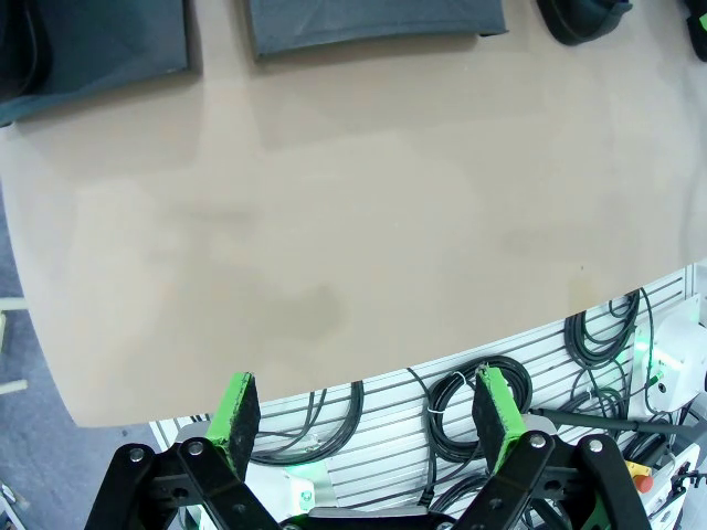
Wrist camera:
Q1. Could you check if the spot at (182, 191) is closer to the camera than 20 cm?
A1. No.

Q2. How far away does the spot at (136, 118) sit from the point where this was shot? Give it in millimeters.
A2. Roughly 309 mm from the viewpoint.

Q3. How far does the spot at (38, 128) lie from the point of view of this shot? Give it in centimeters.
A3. It's 29.0 cm away.

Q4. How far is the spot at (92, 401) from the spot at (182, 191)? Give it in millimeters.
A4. I get 243 mm.

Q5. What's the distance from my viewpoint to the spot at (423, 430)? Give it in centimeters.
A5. I'd estimate 56.0 cm.

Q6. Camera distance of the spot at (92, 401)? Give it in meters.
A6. I'd estimate 0.342 m.

